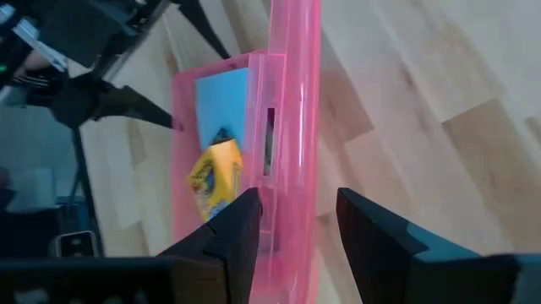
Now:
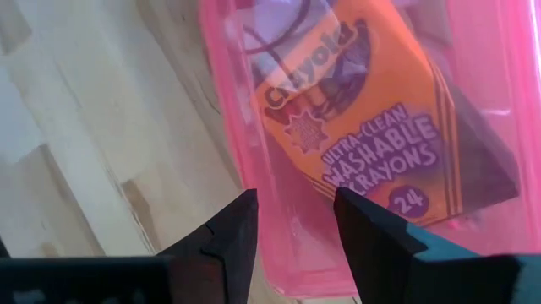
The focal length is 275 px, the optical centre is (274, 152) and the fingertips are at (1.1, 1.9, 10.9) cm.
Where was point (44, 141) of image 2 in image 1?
[140, 218]
